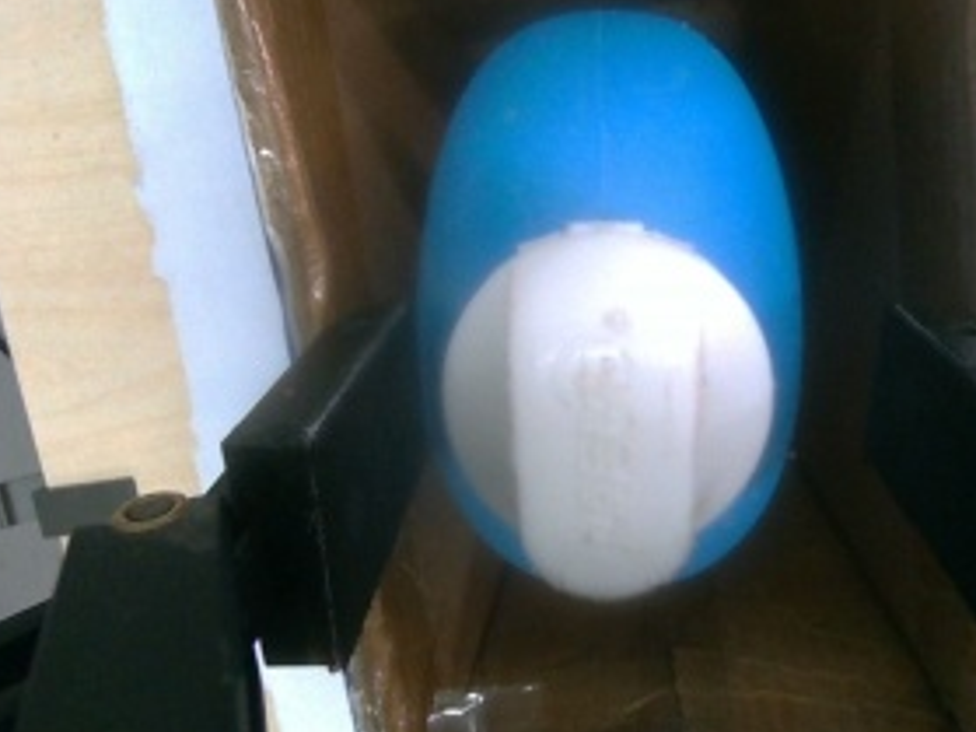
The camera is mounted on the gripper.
The white cap at pixel (606, 397) is the target; the vertical direction the box at pixel (816, 649) needs to travel in the image is up.
Taking the white cap at pixel (606, 397) as reference, the box at pixel (816, 649) appears on the right side in the photo.
In distance from the camera, the white cap at pixel (606, 397) compared with the box at pixel (816, 649) is closer.
